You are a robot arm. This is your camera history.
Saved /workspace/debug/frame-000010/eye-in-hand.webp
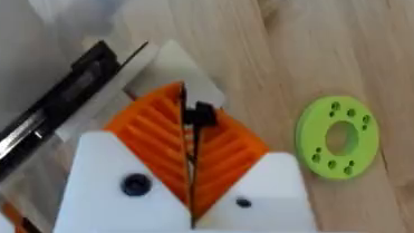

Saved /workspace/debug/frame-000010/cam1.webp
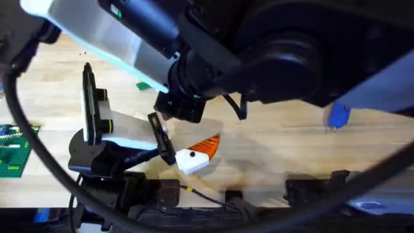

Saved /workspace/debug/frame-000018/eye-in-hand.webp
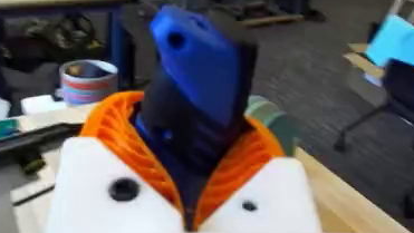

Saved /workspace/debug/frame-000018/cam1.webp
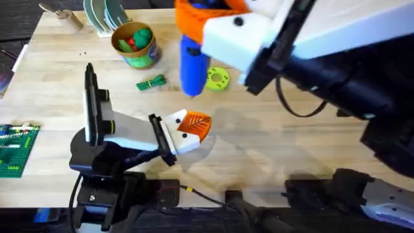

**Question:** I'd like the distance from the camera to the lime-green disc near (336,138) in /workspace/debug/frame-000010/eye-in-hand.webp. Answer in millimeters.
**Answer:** ~453 mm.

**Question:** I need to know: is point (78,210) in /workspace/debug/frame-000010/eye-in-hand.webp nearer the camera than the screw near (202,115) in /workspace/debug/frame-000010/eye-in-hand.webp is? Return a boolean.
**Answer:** True

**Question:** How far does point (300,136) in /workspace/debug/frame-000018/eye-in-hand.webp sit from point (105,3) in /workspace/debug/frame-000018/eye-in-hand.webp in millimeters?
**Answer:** ~1495 mm.

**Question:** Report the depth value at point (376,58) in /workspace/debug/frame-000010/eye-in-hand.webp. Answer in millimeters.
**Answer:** ~459 mm.

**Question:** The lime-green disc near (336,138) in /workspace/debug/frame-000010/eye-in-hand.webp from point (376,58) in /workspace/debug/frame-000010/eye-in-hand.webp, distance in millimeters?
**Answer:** ~101 mm.

